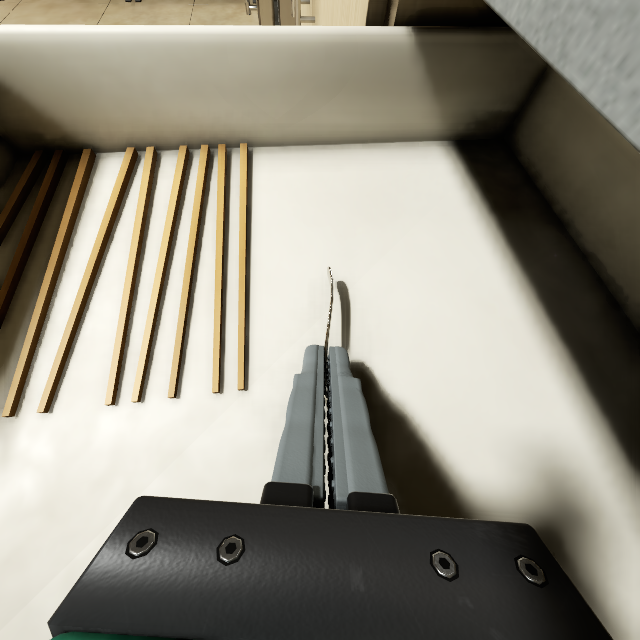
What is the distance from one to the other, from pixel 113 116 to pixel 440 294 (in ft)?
1.059

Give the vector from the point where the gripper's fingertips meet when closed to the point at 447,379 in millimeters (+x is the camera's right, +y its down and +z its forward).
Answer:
(81, 16, 13)

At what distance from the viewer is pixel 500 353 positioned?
189 mm

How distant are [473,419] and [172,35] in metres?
0.344

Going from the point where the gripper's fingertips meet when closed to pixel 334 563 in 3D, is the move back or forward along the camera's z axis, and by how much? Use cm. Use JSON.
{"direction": "back", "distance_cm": 12.1}

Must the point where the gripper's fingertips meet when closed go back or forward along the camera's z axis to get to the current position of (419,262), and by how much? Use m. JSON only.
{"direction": "forward", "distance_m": 0.056}

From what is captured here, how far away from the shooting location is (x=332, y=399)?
0.110 m

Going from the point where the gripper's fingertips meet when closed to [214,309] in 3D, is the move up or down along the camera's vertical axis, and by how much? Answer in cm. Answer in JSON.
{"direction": "up", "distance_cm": 3.1}

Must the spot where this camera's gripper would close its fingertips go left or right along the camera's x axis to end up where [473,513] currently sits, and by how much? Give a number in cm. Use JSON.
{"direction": "right", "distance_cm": 8.0}

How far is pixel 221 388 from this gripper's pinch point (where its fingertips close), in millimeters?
69

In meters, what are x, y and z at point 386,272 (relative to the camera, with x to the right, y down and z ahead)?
(0.053, -0.038, 0.217)

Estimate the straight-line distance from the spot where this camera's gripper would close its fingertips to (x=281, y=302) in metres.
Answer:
0.059

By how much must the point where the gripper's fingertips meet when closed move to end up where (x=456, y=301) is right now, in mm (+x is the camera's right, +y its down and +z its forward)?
(101, -38, 41)

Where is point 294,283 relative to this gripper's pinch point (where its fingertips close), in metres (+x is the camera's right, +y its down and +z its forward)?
(-0.023, -0.051, 0.042)

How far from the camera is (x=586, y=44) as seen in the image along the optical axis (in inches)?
2.17

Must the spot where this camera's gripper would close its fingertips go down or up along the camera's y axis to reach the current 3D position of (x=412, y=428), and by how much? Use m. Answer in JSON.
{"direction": "down", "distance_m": 0.043}

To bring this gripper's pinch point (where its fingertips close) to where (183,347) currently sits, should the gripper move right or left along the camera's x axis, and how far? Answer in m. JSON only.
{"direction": "left", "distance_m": 0.095}

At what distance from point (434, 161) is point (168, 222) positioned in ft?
0.870

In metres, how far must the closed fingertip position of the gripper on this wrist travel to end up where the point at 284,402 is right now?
0.038

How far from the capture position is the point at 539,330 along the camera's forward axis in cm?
19.9
